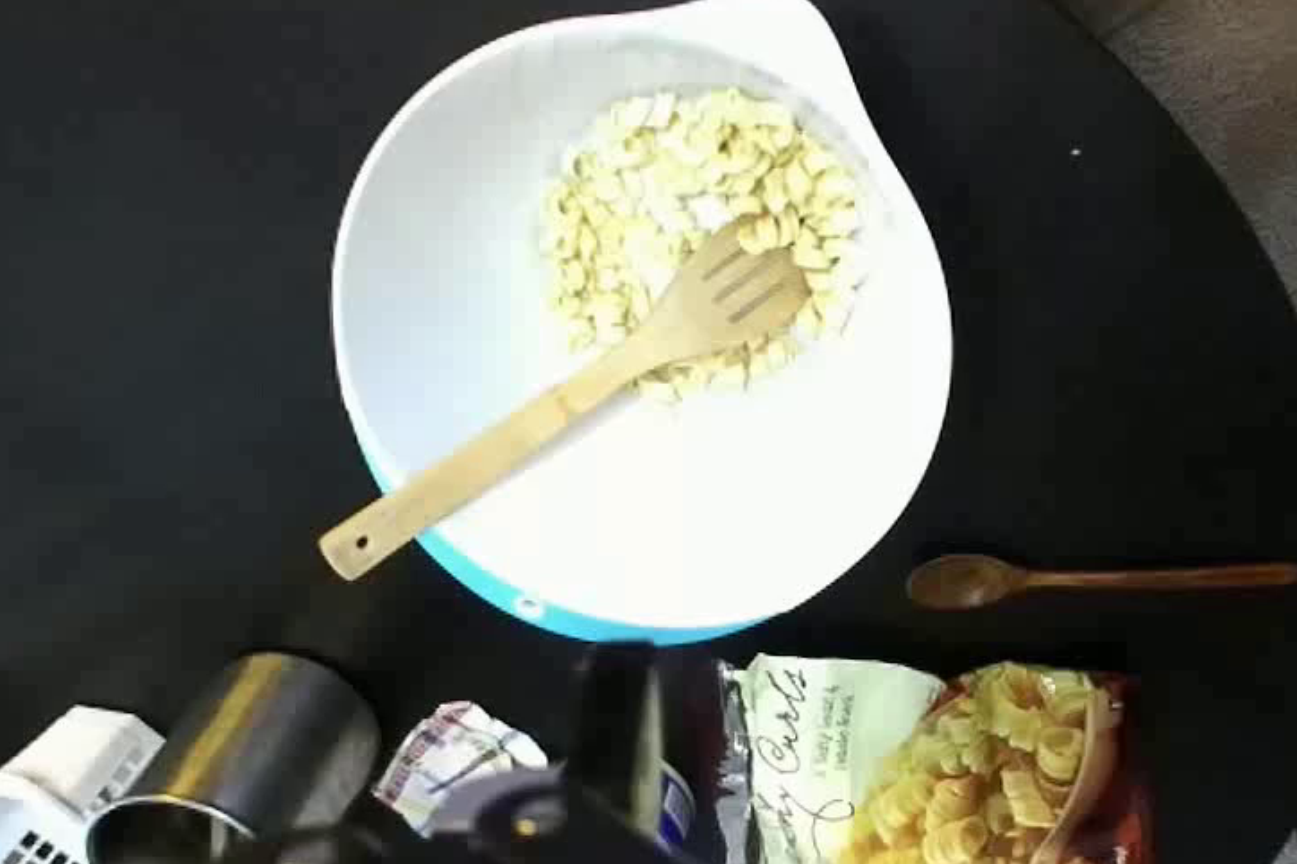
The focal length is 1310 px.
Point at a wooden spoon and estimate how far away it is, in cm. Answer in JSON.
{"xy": [1109, 583], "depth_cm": 80.1}
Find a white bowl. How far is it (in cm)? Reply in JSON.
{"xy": [427, 248], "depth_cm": 63.1}
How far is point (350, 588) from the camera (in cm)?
89.9
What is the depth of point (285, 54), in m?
0.70
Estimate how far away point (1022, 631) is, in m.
0.84
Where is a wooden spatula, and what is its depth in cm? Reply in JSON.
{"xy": [518, 438], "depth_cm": 66.0}
